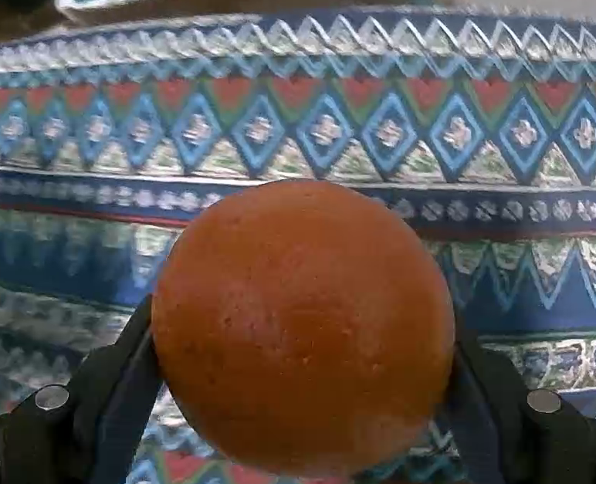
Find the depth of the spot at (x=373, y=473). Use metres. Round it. 0.21m.
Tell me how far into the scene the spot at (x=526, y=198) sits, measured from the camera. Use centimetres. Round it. 22cm.
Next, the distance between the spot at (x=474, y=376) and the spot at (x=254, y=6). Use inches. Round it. 16in.
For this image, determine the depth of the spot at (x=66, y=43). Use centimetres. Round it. 28cm.
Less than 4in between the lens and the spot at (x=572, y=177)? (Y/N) N.
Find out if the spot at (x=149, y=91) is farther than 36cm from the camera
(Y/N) N.
